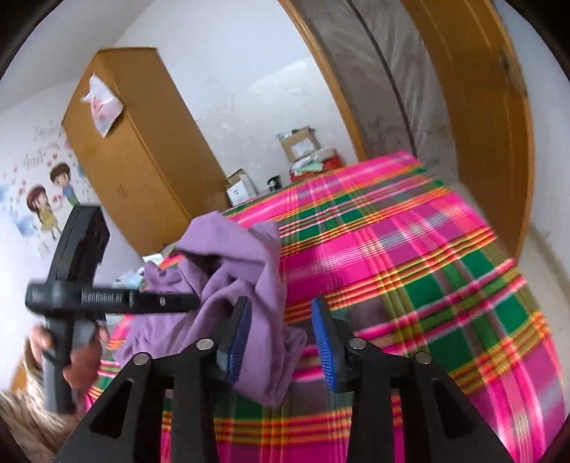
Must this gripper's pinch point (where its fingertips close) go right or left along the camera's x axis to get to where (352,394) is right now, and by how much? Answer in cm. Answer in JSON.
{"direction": "right", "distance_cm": 5.8}

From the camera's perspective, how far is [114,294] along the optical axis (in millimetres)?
124

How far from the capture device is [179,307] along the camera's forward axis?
185 mm

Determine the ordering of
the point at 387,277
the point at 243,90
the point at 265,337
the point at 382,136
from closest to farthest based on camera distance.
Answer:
the point at 265,337 < the point at 387,277 < the point at 243,90 < the point at 382,136

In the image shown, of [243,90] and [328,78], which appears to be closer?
[328,78]

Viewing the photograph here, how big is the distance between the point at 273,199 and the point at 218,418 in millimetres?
535

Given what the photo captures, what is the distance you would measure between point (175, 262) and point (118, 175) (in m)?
1.055

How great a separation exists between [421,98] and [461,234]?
158.6 cm

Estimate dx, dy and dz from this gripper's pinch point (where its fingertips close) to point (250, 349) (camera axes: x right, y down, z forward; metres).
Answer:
(-0.027, 0.046, 0.030)

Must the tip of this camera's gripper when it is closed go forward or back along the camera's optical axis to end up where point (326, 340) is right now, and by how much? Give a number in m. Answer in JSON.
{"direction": "back", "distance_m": 0.046}

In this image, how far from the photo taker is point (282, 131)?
1.306 metres

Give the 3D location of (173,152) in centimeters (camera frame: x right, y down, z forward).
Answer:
(-67.4, -55.8, 113.6)

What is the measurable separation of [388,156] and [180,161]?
1177 mm

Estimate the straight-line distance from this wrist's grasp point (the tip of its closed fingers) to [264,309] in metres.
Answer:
0.044

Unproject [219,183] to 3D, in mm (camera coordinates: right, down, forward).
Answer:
(-469, -442, 1517)

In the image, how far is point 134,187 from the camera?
112.1cm

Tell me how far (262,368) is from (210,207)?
1358mm

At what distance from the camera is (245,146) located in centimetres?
142.3

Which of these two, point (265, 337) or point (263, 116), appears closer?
point (265, 337)

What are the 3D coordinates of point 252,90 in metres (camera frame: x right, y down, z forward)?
(-0.206, -0.990, 1.156)

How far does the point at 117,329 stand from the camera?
1.381 ft

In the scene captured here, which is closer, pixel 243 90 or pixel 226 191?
pixel 243 90

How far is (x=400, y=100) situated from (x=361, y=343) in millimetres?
1742

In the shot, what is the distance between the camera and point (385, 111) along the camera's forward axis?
1261 millimetres

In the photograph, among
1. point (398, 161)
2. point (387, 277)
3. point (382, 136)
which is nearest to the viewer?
point (387, 277)

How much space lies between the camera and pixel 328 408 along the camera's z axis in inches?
5.88

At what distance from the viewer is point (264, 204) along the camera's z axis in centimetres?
60.0
